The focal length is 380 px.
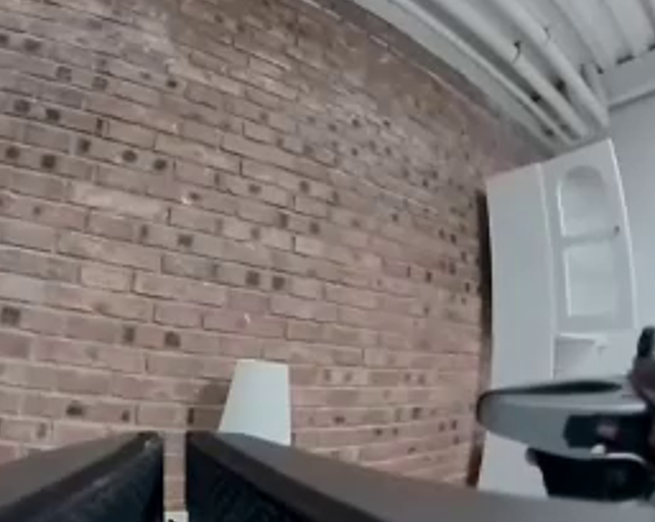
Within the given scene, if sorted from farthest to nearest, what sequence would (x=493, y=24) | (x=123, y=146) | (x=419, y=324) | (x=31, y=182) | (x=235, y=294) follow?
(x=493, y=24)
(x=419, y=324)
(x=235, y=294)
(x=123, y=146)
(x=31, y=182)

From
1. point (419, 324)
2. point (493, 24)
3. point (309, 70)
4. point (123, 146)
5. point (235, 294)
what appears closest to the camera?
point (123, 146)

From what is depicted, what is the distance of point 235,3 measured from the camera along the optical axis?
42.70 inches

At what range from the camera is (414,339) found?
1.380 m

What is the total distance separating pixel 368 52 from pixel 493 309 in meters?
1.130

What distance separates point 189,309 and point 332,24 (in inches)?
47.34

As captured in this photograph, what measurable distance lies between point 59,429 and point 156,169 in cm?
64.0

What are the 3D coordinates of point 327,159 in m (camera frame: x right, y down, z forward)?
(0.009, -0.316, 1.217)

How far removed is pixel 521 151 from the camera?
2.330 meters

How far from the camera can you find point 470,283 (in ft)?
5.480

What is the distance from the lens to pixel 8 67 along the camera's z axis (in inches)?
23.94

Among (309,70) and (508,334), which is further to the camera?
(508,334)

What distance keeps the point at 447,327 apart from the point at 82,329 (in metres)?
1.267

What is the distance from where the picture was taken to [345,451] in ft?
3.705

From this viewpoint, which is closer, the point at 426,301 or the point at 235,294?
the point at 235,294

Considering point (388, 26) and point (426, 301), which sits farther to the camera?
point (388, 26)

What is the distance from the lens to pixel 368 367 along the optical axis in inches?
47.94

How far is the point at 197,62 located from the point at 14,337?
86.7 centimetres

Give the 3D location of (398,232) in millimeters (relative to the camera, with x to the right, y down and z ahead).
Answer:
(246, -94, 1395)

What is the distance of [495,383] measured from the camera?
5.218ft

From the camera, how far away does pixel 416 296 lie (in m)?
1.413

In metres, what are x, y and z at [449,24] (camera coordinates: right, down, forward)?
(0.628, -1.049, 1.685)

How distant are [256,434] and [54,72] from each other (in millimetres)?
956
